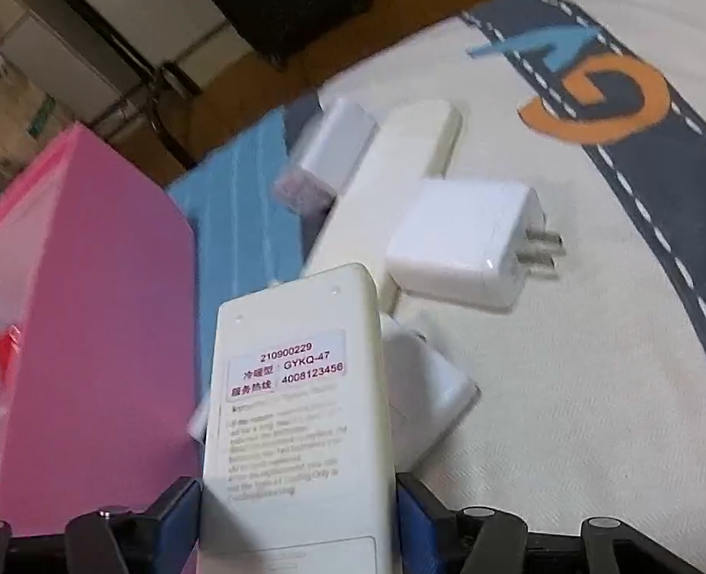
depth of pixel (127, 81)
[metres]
About 1.642 m
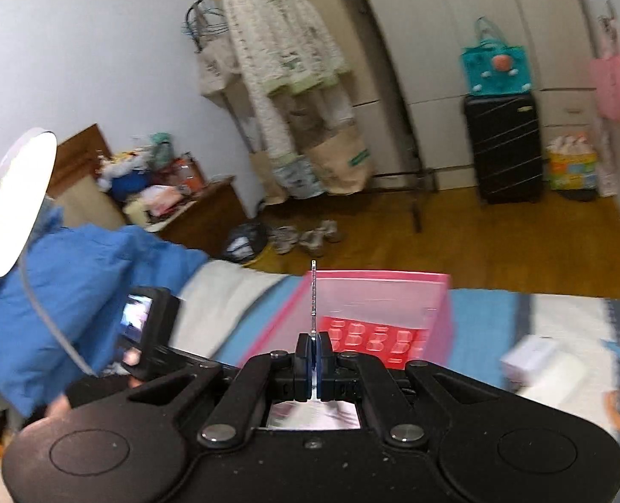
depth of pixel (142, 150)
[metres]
About 1.169 m
